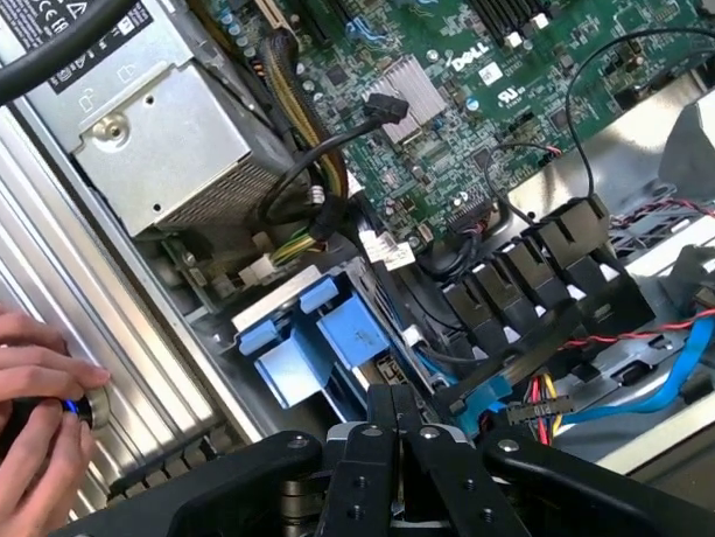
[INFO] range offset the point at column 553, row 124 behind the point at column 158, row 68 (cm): 14.0
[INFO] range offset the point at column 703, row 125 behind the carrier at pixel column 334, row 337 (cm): 3.9
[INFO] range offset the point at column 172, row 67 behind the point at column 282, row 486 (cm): 8.5
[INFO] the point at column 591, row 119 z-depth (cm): 31.9
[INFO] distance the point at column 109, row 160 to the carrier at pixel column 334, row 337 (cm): 11.9
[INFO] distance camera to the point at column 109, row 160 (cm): 18.7
